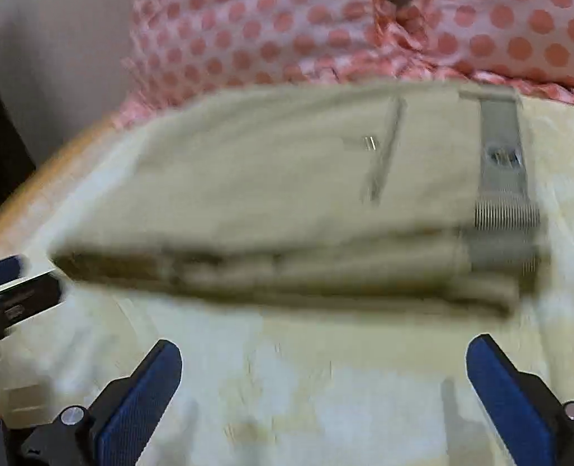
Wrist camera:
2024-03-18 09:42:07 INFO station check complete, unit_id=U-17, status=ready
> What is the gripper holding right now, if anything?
The gripper does not appear to be holding anything.
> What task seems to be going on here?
It looks like a piece of clothing is being folded or handled.
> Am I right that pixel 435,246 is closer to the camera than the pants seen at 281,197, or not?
yes
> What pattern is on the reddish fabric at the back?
It has a pattern of darker red dots on a pinkish background.
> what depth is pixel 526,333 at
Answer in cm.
around 12.0 centimetres
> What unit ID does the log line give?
The unit ID in the log line is U-17.
